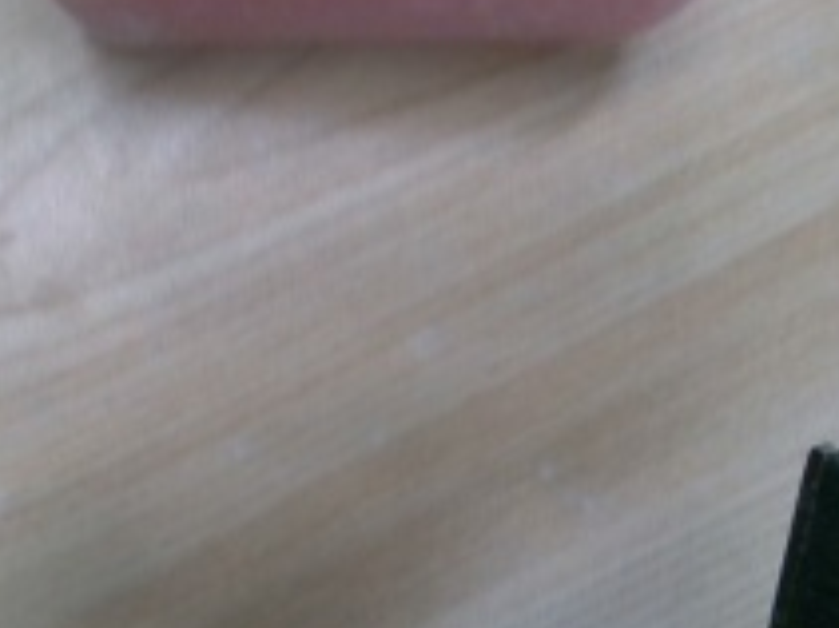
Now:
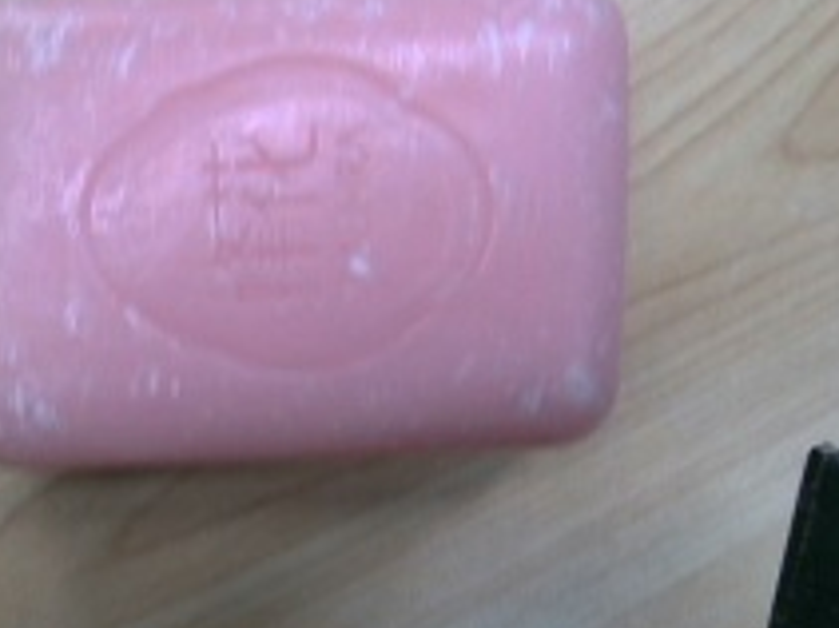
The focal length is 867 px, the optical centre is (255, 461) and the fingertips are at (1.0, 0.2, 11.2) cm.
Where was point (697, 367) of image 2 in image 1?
[803, 0]
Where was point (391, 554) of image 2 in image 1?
[473, 189]
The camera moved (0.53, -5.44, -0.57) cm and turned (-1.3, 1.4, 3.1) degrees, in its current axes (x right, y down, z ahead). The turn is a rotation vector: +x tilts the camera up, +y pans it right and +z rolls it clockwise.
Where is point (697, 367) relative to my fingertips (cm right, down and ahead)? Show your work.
Match in image 1: (803, 0)
Lens distortion: small
Corrected for the turn = (803, 0) rotated by (1.3, -1.4, -3.1) degrees = (754, -47)
Disparity in y = -47 - 367 = -414 px
Pixels from centre = -47 - 461 = -508 px
Depth = (focal length * move down - pixels from centre * move ahead) / disparity = (867 * (-5.44) - (-508) * (-0.57)) / (-414) = (-4716.48 - 289.56) / (-414) = -5006.04 / (-414) = 12.1 cm
Right of the camera = (x - centre x) * depth / focal length = (697 - 255) * 12.1 / 867 = 6.2 cm
Down from the camera = (y - centre y) * depth / focal length = (367 - 461) * 12.1 / 867 = -1.3 cm
Offset = (right, down, depth) - fingertips = (6.2, -1.3, 12.1) - (1.0, 0.2, 11.2) = (5.2, -1.5, 0.9) cm
Would closing now pinch that exact spot? no
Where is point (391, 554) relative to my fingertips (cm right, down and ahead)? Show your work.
Match in image 1: (473, 189)
Lens distortion: small
Corrected for the turn = (473, 189) rotated by (1.3, -1.4, -3.1) degrees = (437, 158)
Disparity in y = 158 - 554 = -396 px
Pixels from centre = 158 - 461 = -303 px
Depth = (focal length * move down - pixels from centre * move ahead) / disparity = (867 * (-5.44) - (-303) * (-0.57)) / (-396) = (-4716.48 - 172.71) / (-396) = -4889.19 / (-396) = 12.3 cm
Right of the camera = (x - centre x) * depth / focal length = (391 - 255) * 12.3 / 867 = 1.9 cm
Down from the camera = (y - centre y) * depth / focal length = (554 - 461) * 12.3 / 867 = 1.3 cm
Offset = (right, down, depth) - fingertips = (1.9, 1.3, 12.3) - (1.0, 0.2, 11.2) = (0.9, 1.1, 1.1) cm
Would closing now pinch that exact spot? maybe
